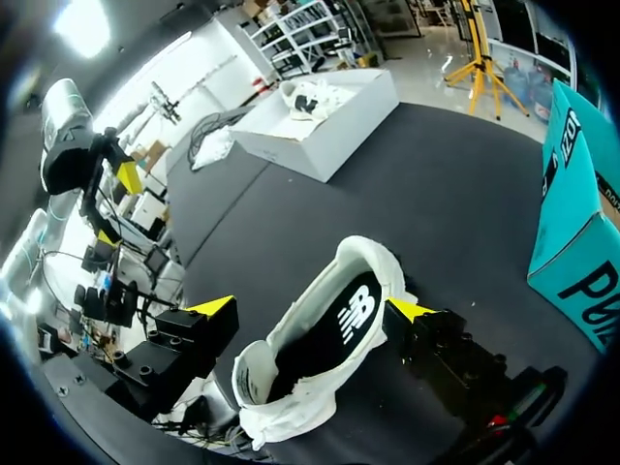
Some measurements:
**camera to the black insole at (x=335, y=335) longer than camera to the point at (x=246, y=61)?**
no

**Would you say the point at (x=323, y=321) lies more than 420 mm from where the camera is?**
no

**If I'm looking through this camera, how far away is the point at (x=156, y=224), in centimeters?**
182.3 cm

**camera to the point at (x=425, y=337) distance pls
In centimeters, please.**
6.2 cm

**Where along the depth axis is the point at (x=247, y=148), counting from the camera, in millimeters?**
569 mm

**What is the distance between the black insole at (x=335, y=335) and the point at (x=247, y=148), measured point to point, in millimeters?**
563 mm

